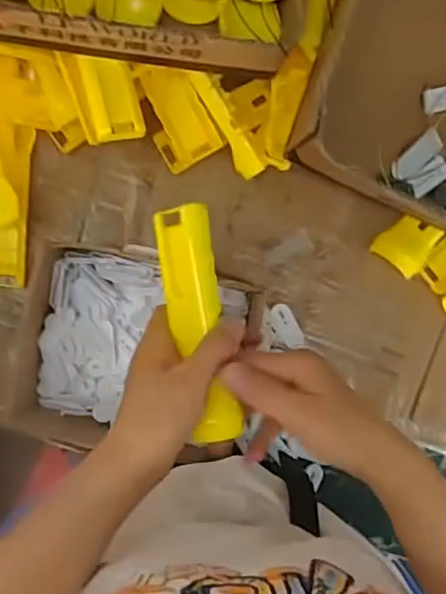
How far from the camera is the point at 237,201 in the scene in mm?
583

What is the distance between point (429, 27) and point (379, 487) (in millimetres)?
383

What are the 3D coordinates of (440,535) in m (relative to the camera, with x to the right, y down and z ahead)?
(0.138, 0.151, 0.362)

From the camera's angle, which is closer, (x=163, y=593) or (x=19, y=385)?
(x=163, y=593)

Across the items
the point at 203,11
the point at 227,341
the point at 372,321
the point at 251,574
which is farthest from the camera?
the point at 372,321

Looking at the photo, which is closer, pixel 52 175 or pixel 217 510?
pixel 217 510

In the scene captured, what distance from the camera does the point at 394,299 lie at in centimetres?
59.3

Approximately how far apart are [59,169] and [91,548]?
0.380 meters

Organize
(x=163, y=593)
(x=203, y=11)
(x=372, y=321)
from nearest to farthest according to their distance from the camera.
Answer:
(x=163, y=593) → (x=203, y=11) → (x=372, y=321)

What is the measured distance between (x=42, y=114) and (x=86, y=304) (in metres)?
0.184

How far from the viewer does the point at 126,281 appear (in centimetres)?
54.2

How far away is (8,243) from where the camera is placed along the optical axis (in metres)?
0.557

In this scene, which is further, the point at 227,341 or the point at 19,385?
the point at 19,385

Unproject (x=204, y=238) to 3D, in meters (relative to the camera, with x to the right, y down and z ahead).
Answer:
(-0.013, -0.040, 0.396)

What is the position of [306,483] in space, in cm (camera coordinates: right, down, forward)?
(7.2, 16.1, 48.8)

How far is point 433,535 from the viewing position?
36.3cm

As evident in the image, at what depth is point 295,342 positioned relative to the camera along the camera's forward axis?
1.931 ft

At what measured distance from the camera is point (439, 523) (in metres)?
0.363

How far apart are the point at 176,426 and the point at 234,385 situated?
0.153 ft

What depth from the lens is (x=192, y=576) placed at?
0.274 metres

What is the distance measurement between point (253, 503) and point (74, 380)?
220mm

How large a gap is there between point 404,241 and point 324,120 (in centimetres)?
19.5

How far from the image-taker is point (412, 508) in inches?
14.44
